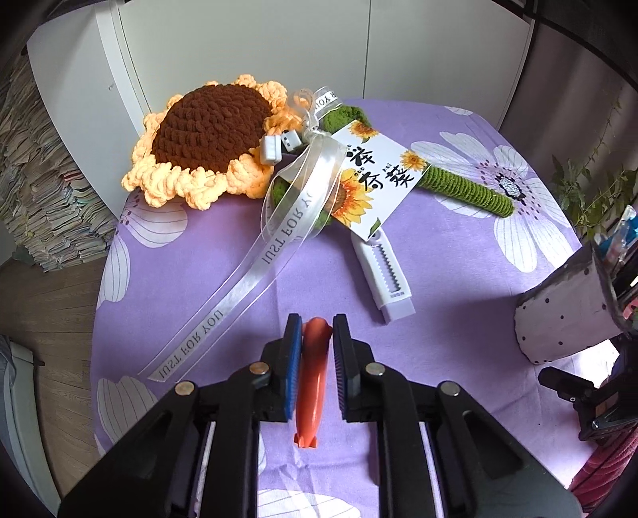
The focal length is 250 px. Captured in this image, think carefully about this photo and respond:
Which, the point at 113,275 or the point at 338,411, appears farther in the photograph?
the point at 113,275

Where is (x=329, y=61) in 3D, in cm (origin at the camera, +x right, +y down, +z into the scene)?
(2.0, -43.8, 40.9)

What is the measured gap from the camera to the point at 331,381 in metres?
0.14

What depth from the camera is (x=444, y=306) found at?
0.535 feet

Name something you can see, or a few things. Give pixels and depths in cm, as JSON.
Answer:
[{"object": "crochet sunflower", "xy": [211, 136], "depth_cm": 17.5}, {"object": "purple floral cloth", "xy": [199, 255], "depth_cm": 18.6}]

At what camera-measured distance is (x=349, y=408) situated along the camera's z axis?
0.210ft

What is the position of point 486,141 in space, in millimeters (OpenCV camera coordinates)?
(262, -188, 287)

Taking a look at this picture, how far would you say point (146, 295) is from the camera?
0.17m

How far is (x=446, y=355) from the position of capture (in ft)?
0.47

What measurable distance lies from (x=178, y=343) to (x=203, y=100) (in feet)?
0.69

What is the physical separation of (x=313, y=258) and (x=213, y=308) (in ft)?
0.27

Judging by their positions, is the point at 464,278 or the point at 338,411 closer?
the point at 338,411

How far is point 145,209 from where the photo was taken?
21.2cm

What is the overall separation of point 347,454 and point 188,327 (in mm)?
138

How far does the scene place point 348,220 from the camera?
0.569 feet

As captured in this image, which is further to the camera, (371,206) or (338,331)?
(371,206)

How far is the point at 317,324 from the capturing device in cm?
11.4

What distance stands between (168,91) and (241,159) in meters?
0.44
